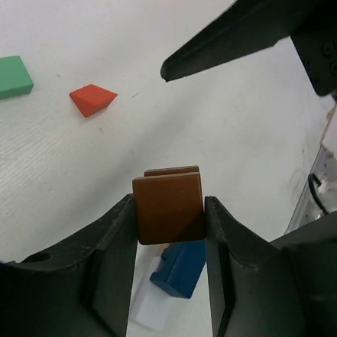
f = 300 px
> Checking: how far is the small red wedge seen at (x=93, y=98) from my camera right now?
28.7 centimetres
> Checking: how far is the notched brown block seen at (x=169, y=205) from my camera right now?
15.4 centimetres
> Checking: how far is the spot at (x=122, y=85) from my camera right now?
33.9 centimetres
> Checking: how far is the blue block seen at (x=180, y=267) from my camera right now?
26.9 centimetres
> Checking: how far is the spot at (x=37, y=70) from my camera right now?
29.0 centimetres
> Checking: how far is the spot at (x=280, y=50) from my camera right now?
55.2 centimetres
